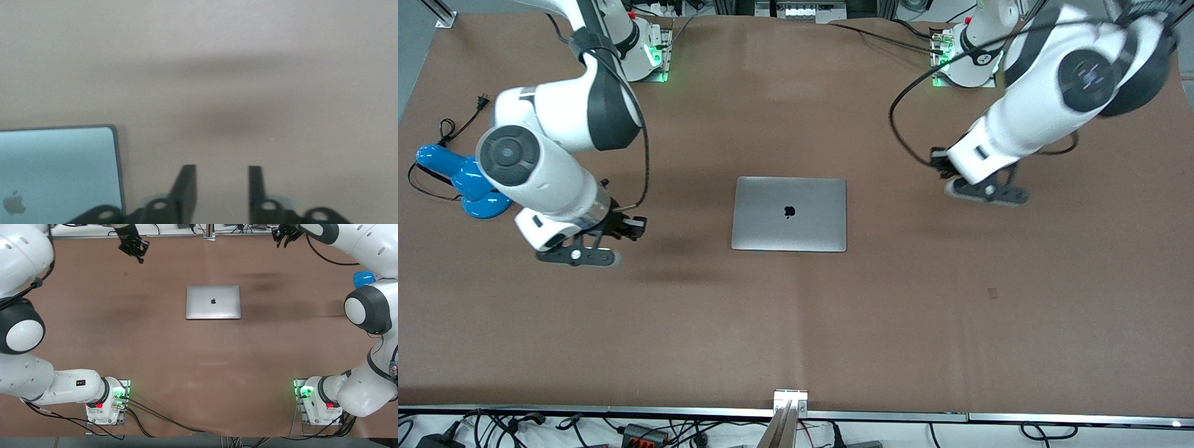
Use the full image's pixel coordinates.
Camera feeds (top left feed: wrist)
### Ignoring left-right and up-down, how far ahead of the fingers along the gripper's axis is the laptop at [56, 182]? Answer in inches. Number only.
10.0

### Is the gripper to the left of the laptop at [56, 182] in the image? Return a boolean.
false

